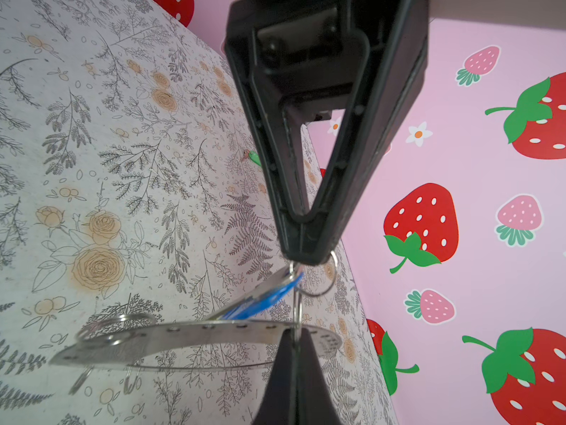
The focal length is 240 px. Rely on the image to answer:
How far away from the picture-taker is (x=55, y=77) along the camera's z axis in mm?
277

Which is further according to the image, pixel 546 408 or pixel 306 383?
pixel 546 408

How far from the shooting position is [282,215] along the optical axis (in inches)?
3.35

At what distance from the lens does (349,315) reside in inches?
20.45

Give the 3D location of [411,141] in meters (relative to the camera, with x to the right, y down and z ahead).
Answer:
(0.345, -0.177, 0.616)

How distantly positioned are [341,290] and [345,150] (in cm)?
51.0

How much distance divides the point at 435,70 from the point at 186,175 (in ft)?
2.216

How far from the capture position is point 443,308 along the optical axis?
1.642ft

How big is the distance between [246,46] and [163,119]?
0.334 metres

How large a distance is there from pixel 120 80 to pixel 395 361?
717 mm

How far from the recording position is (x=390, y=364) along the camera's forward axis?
1.789 feet

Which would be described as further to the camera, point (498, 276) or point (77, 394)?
point (498, 276)

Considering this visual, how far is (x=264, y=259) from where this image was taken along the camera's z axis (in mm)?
399

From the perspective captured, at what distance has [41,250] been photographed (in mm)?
210

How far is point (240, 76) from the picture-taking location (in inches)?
3.44

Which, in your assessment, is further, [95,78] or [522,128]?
[522,128]

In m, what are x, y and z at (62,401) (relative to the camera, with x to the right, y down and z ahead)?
(-0.158, 0.127, 0.185)

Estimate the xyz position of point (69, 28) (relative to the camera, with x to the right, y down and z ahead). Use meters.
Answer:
(-0.270, -0.218, 0.315)

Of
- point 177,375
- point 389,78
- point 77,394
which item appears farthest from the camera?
point 177,375

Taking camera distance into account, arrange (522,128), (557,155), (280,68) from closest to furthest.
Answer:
1. (280,68)
2. (557,155)
3. (522,128)

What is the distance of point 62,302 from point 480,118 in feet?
2.487

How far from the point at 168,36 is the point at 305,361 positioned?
569 mm

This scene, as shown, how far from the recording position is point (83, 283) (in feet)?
0.725
